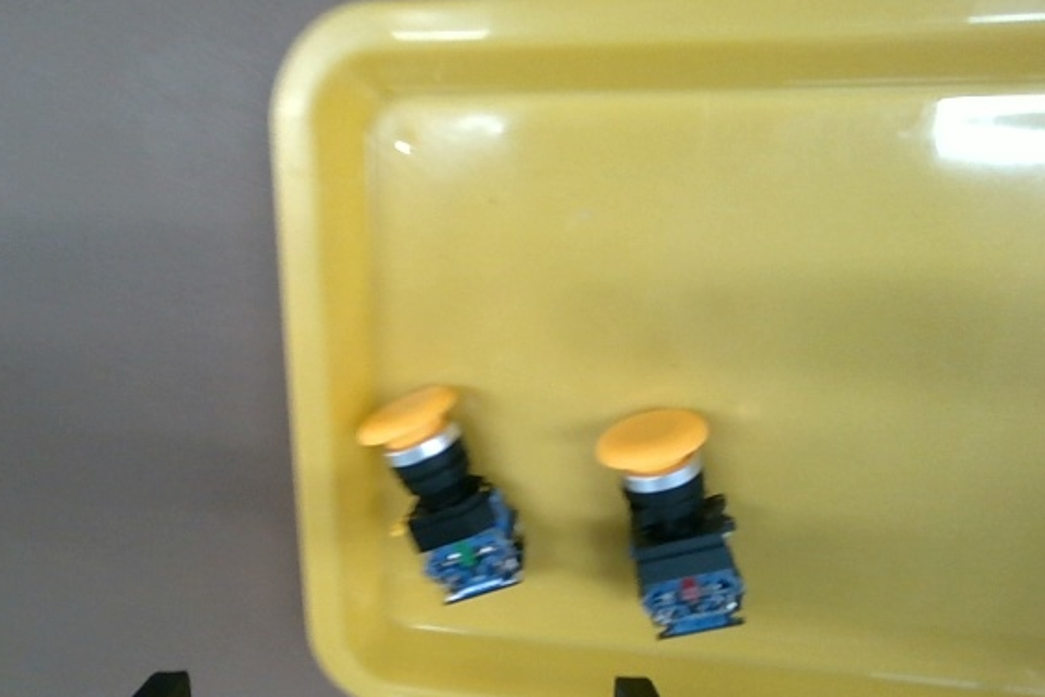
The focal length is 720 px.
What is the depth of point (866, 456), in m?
0.264
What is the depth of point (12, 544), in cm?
35.2
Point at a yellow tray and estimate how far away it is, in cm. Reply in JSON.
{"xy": [751, 206], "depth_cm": 24.4}
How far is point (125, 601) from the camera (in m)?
0.350
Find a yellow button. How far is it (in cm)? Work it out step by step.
Position in the image: (656, 442)
Endpoints: (597, 443), (703, 443)
Span in pixels = 703 − 597 = 106 px
True span ≈ 3.7 cm
Distance from the camera = focal length × true span / span in pixels = 720 × 3.7 / 106 = 25.1 cm
